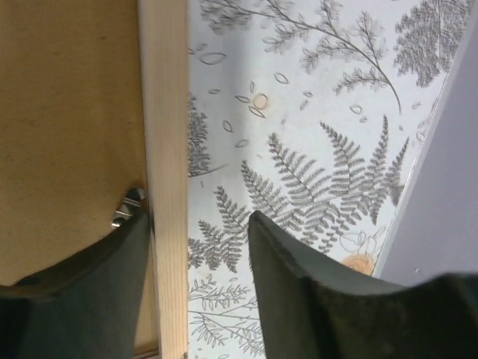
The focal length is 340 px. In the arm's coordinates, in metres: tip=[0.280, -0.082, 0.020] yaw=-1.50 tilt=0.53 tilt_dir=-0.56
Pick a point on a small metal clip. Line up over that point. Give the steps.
Small metal clip: at (135, 195)
Going straight down, the gripper lands at: (184, 196)
Offset right in the image ≈ -0.025 m
Offset up in the image ≈ 0.013 m
Image right, in the arm's axes = (cos(yaw), sin(yaw)) = (cos(-1.50), sin(-1.50)) = (0.071, -0.997)
Image up, in the arm's axes = (-sin(yaw), cos(yaw)) = (0.997, 0.071)
Move = offset right * image right + offset up * image up = -0.025 * (0.071, -0.997) + 0.013 * (0.997, 0.071) = (0.011, 0.026) m
Target = tip + move = (0.280, -0.082) + (0.011, 0.026) = (0.291, -0.056) m
Distance to move = sqrt(0.011^2 + 0.026^2) = 0.028 m
Already lined up (within 0.02 m)? 0.028 >= 0.02, so no
